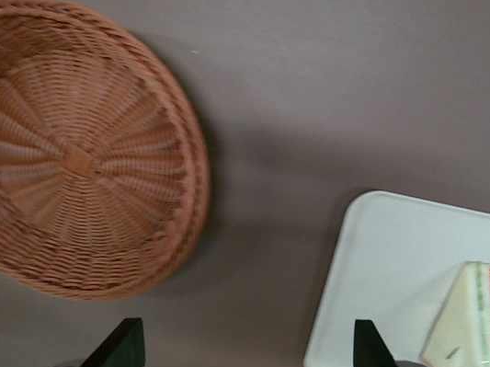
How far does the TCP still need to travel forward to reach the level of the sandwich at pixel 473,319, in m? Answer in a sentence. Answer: Ignoring sideways offset, the sandwich at pixel 473,319 is ahead of the fingertips along the approach axis by 0.189 metres.
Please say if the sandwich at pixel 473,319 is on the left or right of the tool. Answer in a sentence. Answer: Relative to the gripper, the sandwich at pixel 473,319 is on the right.
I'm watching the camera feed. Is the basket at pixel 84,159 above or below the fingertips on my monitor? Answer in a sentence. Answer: The basket at pixel 84,159 appears above the fingertips in the photo.
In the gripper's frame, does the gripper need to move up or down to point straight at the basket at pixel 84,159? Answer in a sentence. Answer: In the end effector's frame, the vertical direction toward the basket at pixel 84,159 is up.
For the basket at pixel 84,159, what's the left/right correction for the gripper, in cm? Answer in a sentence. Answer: The sideways correction needed to align the end effector with the basket at pixel 84,159 is 19.2 centimetres left.
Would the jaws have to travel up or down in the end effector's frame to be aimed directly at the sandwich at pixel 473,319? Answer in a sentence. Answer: For pointing at the sandwich at pixel 473,319, the required vertical shift in gripper coordinates is down.
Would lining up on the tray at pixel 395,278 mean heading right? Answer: Yes
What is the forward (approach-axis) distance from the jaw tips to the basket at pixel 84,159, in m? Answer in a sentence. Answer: The axial distance from the jaws to the basket at pixel 84,159 is 0.228 metres.
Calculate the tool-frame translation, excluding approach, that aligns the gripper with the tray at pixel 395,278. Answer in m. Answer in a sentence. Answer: To line the gripper up with the tray at pixel 395,278 in its own frame, it should move 0.148 metres right and 0.067 metres down.
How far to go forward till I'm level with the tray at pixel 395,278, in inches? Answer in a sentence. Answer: Counting only the direction the gripper points, the tray at pixel 395,278 is ahead of the jaw tips by 9.3 inches.
